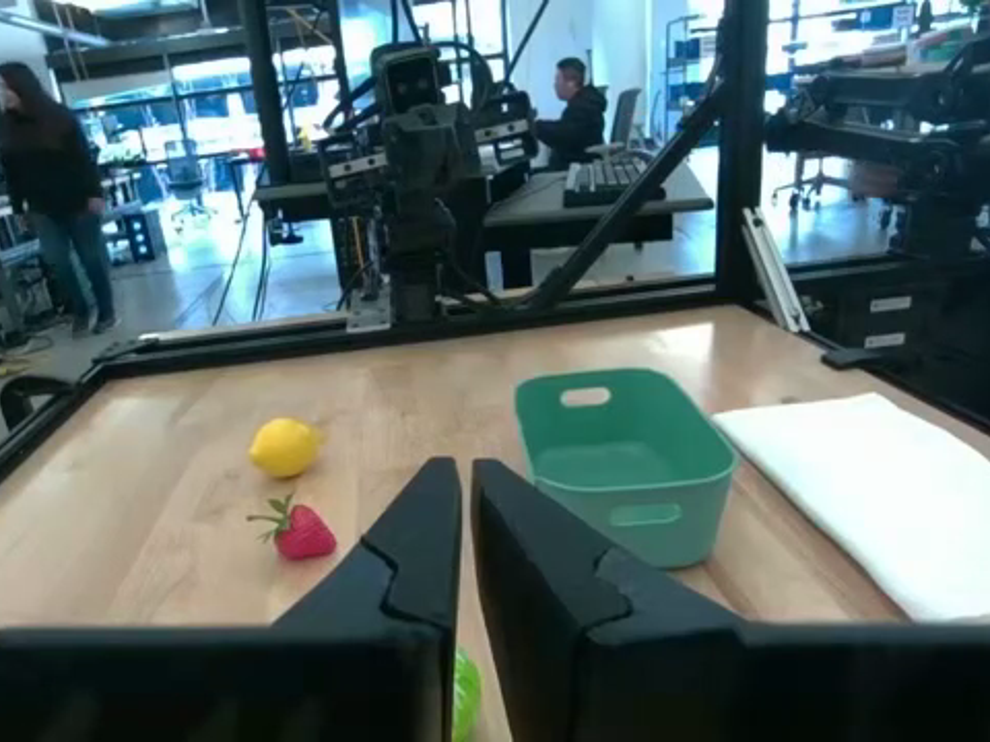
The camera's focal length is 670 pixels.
displacement to the red strawberry, fingertip origin, gripper axes
(Unit: metres) Positive means left and down and forward.
=> (0.071, 0.165, 0.238)
Break down the path from the hand to the white cloth near (949, 528) into its three gripper-frame parts. (Unit: metres) Use signs: + is left and down and forward.
=> (-0.265, 0.132, 0.194)
How far do I need to slide sideways to line up with the yellow lemon in metres? Count left as positive.
=> 0.099
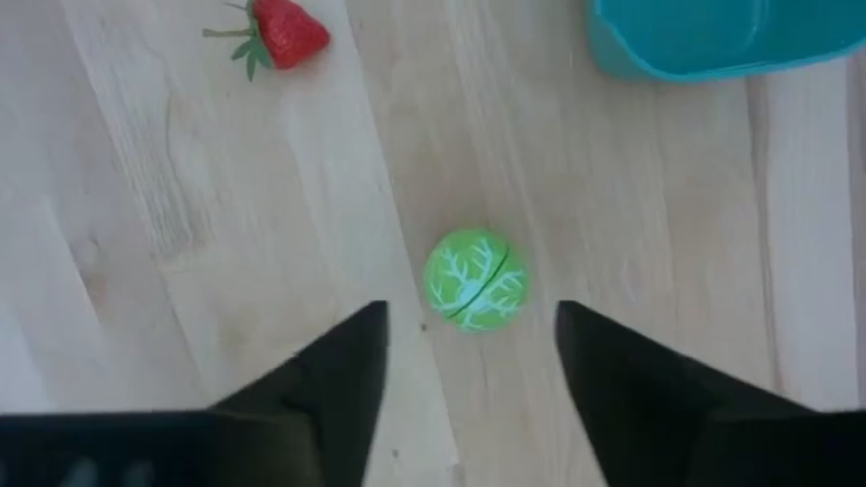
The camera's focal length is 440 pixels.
displacement to the red strawberry, fingertip origin, gripper axes
(Unit: metres) Use signs: + is left and down and forward.
=> (0.078, -0.079, 0.121)
Break down the path from the hand to the teal tupperware into its three gripper-frame parts. (Unit: metres) Positive means left and down and forward.
=> (-0.111, -0.078, 0.138)
